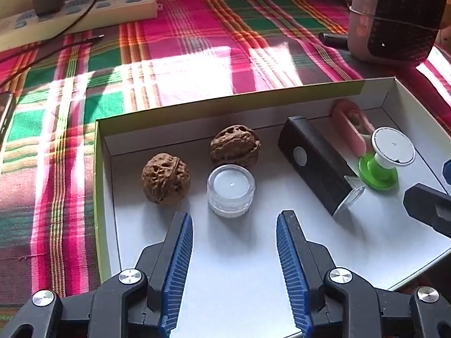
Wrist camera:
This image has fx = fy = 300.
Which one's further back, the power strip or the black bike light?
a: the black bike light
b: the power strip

b

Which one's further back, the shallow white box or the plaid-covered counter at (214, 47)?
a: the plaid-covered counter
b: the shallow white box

a

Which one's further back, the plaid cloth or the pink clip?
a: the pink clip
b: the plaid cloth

a

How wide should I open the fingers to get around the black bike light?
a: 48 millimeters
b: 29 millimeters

b

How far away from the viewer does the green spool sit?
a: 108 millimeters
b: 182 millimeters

b

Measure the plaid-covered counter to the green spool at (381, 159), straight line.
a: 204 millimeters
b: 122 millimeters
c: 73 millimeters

a

